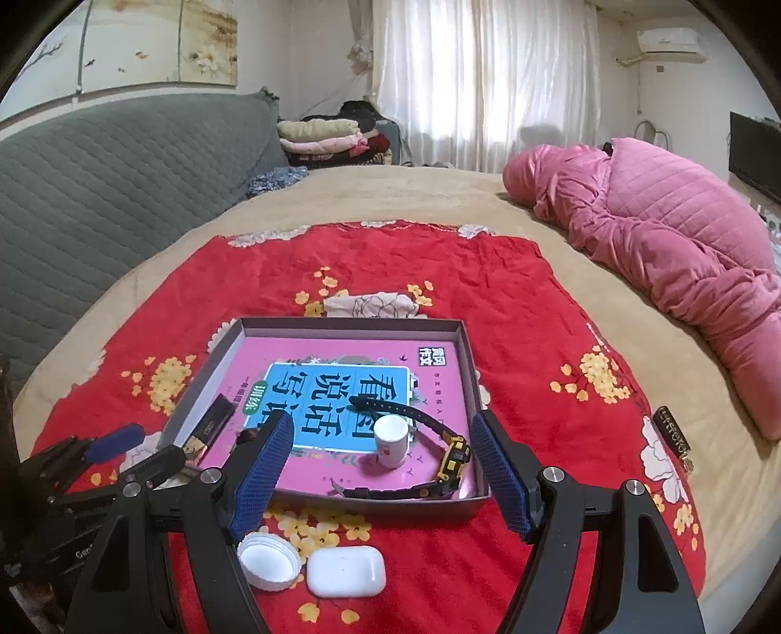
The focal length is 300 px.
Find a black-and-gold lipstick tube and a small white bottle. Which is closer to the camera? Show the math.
Black-and-gold lipstick tube: at (210, 429), depth ≈ 25.4 cm
Small white bottle: at (390, 439), depth ≈ 21.9 cm
Compare the depths: 21.9 < 25.4
Closer: small white bottle
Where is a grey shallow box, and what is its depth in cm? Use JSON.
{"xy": [467, 364], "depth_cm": 31.9}
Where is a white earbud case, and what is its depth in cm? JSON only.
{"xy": [346, 571], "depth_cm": 16.8}
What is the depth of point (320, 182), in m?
1.268
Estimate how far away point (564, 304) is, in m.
0.447
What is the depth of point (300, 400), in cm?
30.8
